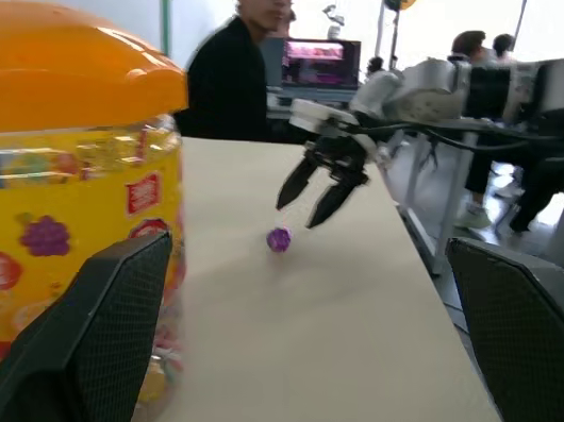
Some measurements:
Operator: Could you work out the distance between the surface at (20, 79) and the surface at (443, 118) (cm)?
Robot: Approx. 38.0 cm
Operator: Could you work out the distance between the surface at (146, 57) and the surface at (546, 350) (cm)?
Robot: Approx. 16.9 cm
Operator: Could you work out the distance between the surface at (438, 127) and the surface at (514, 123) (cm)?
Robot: Approx. 7.1 cm
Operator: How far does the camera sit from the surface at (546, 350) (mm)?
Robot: Approx. 64 mm
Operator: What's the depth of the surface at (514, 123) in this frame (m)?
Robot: Approx. 0.410 m
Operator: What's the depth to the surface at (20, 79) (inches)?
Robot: Approx. 5.5 in
